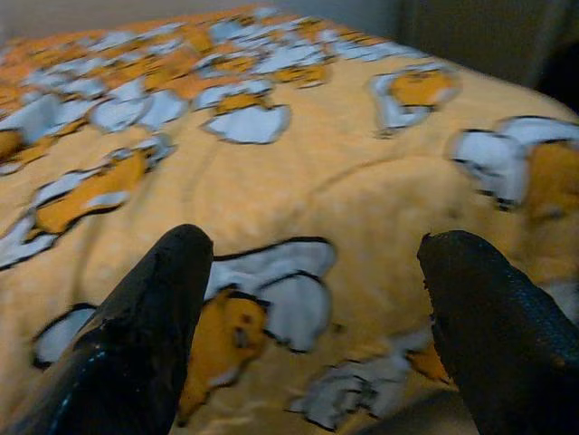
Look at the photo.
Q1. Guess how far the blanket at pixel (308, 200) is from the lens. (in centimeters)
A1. 40.2cm

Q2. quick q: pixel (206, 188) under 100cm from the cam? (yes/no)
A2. Yes

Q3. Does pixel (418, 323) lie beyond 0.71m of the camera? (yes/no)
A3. No

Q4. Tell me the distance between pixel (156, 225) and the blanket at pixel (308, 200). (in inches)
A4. 6.3in

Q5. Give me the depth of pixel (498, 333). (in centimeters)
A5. 6.7cm

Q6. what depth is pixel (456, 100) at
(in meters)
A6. 0.545m

